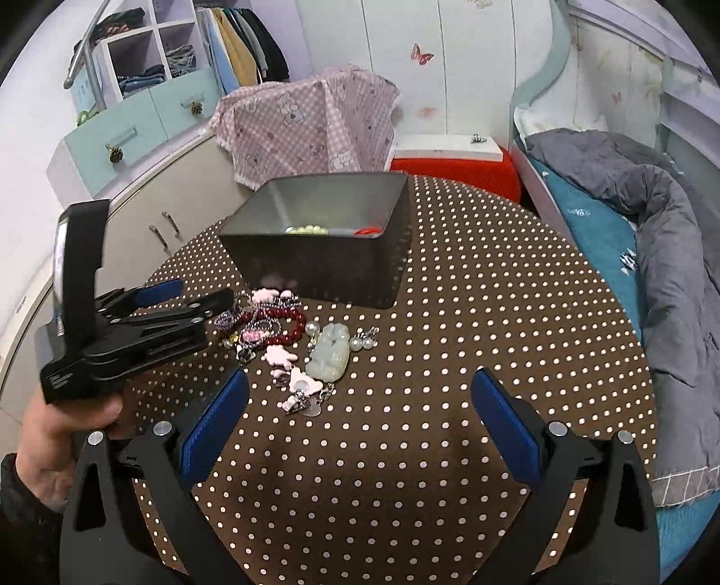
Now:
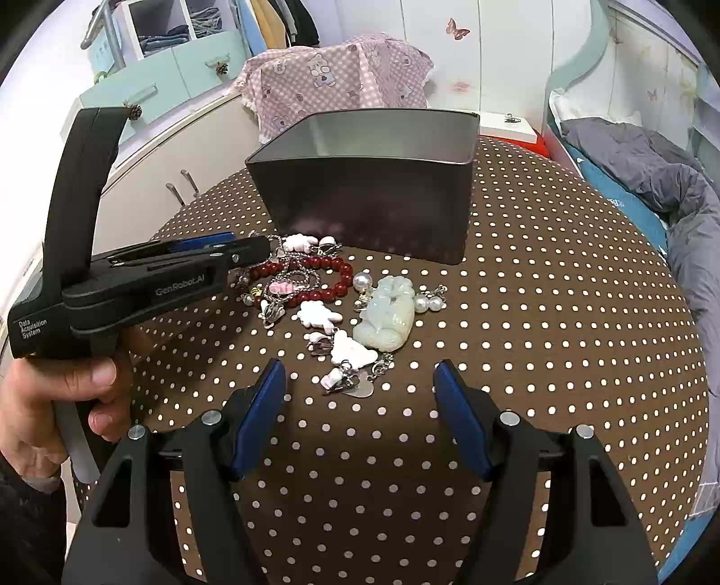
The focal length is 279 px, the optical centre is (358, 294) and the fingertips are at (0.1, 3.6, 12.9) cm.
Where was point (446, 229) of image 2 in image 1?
[374, 285]
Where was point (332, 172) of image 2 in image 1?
[283, 244]
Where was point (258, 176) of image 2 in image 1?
[226, 243]
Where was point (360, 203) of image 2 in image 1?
[308, 266]
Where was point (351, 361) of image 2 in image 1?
[303, 390]
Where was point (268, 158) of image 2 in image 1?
[232, 232]
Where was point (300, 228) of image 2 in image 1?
[264, 283]
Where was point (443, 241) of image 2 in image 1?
[374, 293]
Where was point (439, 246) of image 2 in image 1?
[373, 296]
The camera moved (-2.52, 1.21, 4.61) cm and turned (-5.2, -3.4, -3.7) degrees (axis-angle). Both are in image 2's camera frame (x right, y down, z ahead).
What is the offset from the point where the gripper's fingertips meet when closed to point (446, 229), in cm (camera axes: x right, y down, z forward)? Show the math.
Same point in image 1: (374, 285)
Lens distortion: too large to triangulate
Depth ≈ 14.5 cm
Right of the camera ≈ 4.8 cm
Down from the camera ≈ -3.5 cm
From the fingertips = (right, down, depth) − fingertips = (4.8, -3.5, 14.5) − (0.1, 3.6, 12.9) = (4.7, -7.1, 1.6) cm
Would closing now pinch that exact spot? no
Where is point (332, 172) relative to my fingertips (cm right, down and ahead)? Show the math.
Same point in image 1: (283, 244)
Lens distortion: too large to triangulate
Depth ≈ 14.3 cm
Right of the camera ≈ -1.5 cm
Down from the camera ≈ -6.7 cm
From the fingertips = (right, down, depth) − fingertips = (-1.5, -6.7, 14.3) − (0.1, 3.6, 12.9) = (-1.6, -10.3, 1.4) cm
Would closing now pinch that exact spot? no
